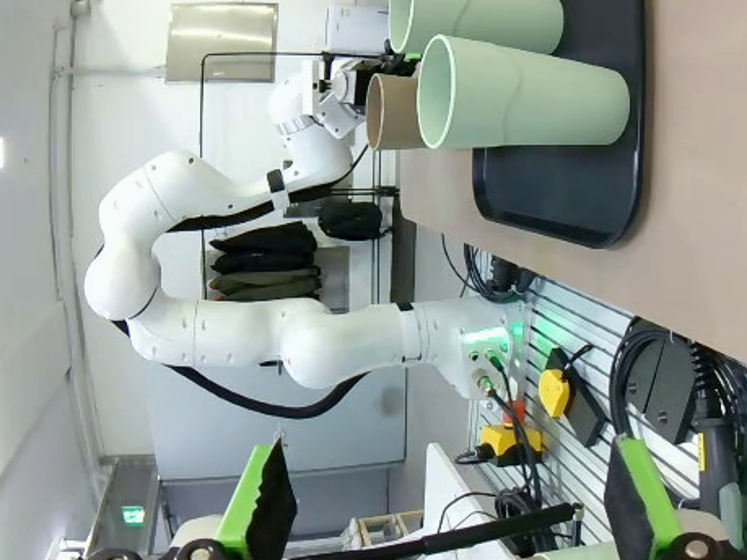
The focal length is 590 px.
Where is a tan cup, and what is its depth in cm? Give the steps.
Pixel: (391, 116)
Endpoints: (392, 76), (396, 149)
Apparent span = sqrt((396 - 392)^2 + (149 - 76)^2) = 73 px
Real span: about 7.9 cm
Depth = focal length * real span / apparent span = 590 * 7.9 / 73 = 63.8 cm
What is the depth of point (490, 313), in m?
1.001
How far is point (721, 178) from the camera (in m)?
0.364
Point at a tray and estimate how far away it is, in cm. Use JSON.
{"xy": [572, 192], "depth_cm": 55.0}
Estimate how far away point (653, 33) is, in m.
0.413
